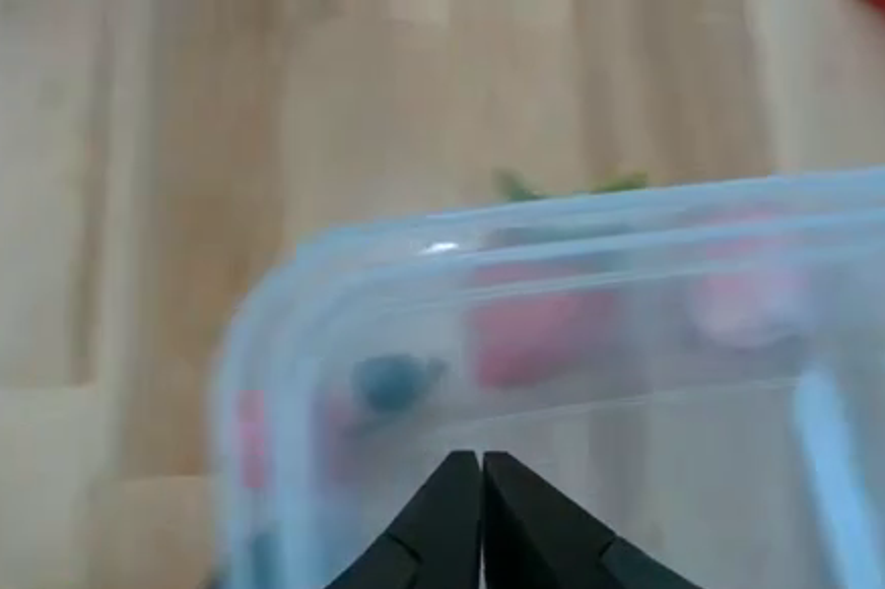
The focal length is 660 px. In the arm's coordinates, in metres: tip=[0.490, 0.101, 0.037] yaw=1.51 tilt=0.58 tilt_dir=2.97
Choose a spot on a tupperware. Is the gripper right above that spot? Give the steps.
Tupperware: pixel (630, 348)
Spot straight below the gripper: (461, 497)
Gap right in the picture ≈ 0.041 m
Gap up in the picture ≈ 0.035 m
Picture right, in the arm's axes = (cos(yaw), sin(yaw)) = (cos(1.51), sin(1.51)) = (0.061, 0.998)
Picture up, in the arm's axes = (-sin(yaw), cos(yaw)) = (-0.998, 0.061)
Move = gap right × picture right + gap up × picture up = 0.041 × (0.061, 0.998) + 0.035 × (-0.998, 0.061) = (-0.032, 0.043) m
Goal = tip + move = (0.490, 0.101) + (-0.032, 0.043) = (0.458, 0.144) m
Distance to move = √((-0.032)² + 0.043²) = 0.054 m
Lined up (within 0.02 m)? 0.054 ≥ 0.02, so no
